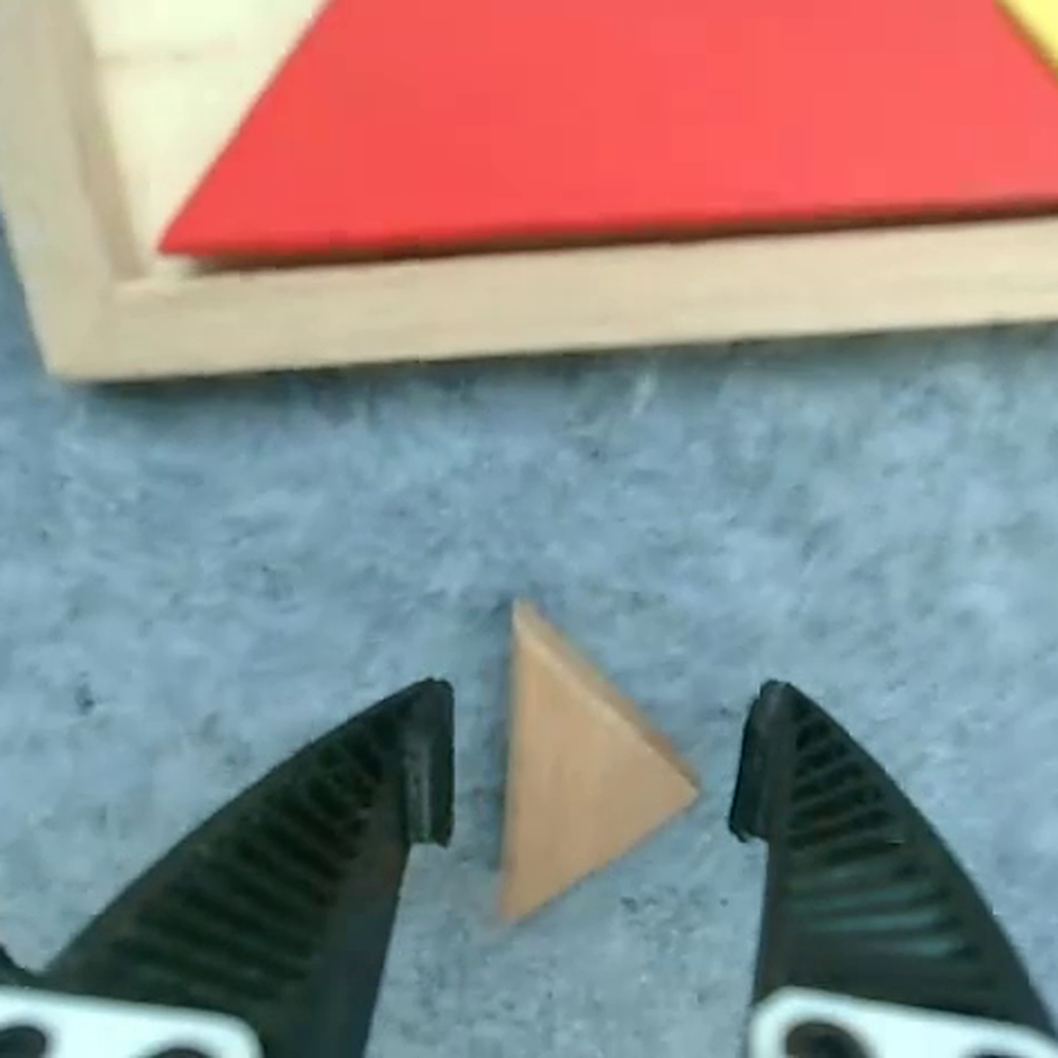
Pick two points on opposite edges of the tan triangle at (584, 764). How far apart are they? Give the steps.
True span: about 2.3 cm
Edges: (507, 761), (688, 769)
Apparent span = sqrt((688 - 507)^2 + (769 - 761)^2) = 181 px
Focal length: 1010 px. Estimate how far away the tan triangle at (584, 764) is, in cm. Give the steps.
Depth = focal length * true span / apparent span = 1010 * 2.3 / 181 = 12.8 cm
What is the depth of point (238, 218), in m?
0.099
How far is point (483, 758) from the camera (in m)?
0.134
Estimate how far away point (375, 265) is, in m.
0.104
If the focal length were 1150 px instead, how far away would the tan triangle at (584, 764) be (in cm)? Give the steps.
Depth = focal length * true span / apparent span = 1150 * 2.3 / 181 = 14.6 cm
